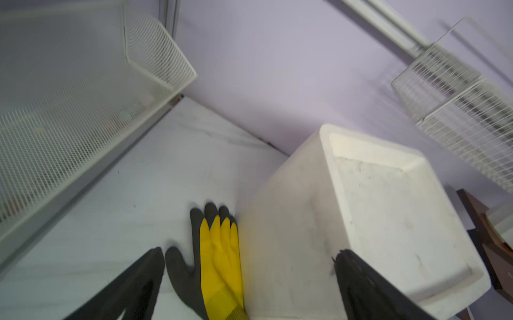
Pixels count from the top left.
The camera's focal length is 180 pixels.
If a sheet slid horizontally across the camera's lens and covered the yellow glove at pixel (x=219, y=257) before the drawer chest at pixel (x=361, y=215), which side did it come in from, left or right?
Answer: left
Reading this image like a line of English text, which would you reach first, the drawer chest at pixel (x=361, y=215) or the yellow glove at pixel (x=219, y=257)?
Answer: the yellow glove
